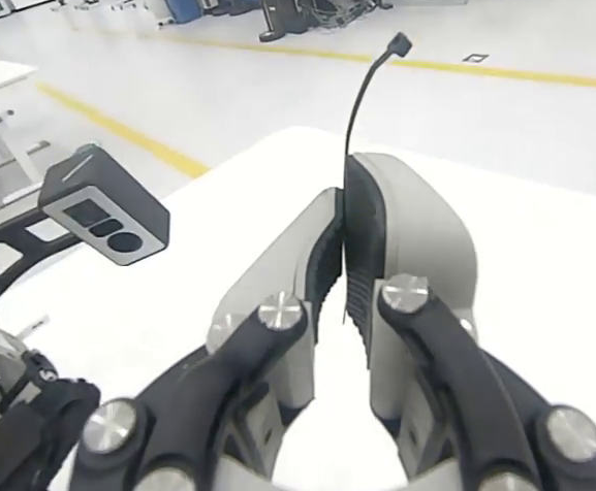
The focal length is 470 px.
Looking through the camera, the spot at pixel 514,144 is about 179.8 cm away.
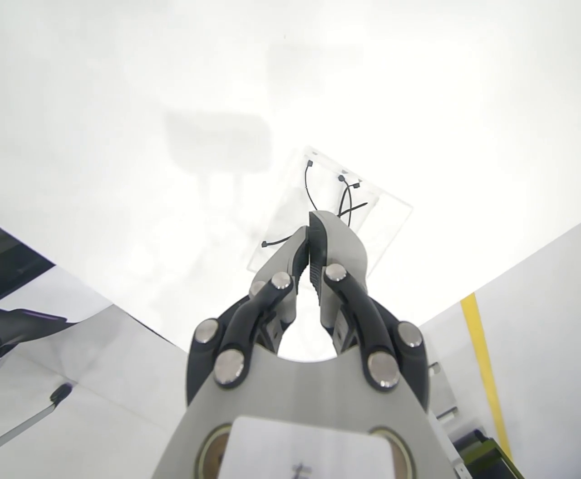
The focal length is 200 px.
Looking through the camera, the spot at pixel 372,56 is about 14.9 cm away.
